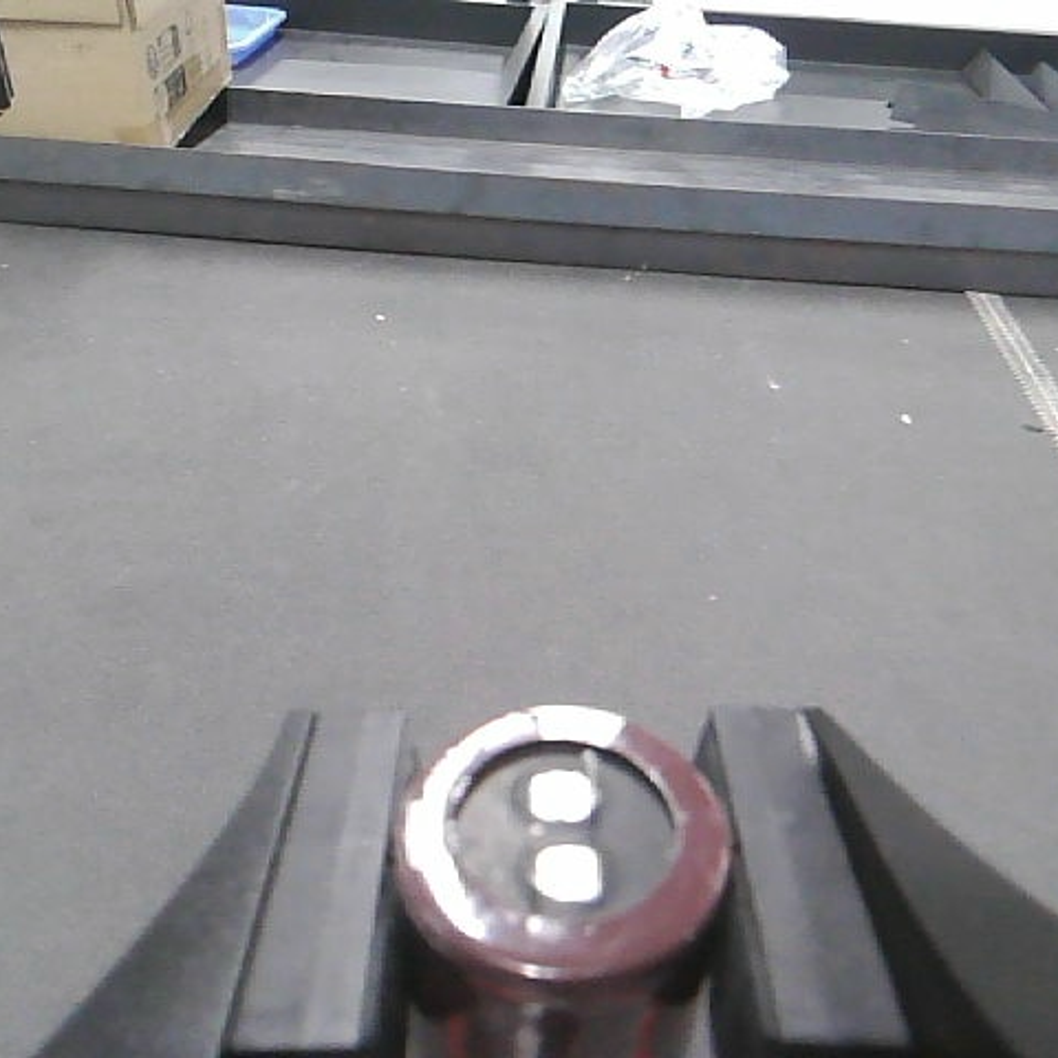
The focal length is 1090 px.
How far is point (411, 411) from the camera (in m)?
0.73
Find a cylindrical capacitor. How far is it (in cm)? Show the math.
Position in the image: (563, 847)
Endpoints: (397, 881), (724, 881)
Apparent size = 724 - 397 = 327 px
Real size ≈ 2.6 cm
Distance from the camera = focal length · real size / apparent size = 1090 · 2.6 / 327 = 8.7 cm
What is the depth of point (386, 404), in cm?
73.8
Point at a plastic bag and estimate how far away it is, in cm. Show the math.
Position in the image: (660, 56)
Endpoints: (593, 49), (786, 67)
Apparent size = √((786 - 593)² + (67 - 49)²) = 194 px
Real size ≈ 27.1 cm
Distance from the camera = focal length · real size / apparent size = 1090 · 27.1 / 194 = 152.3 cm
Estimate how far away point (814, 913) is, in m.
0.08
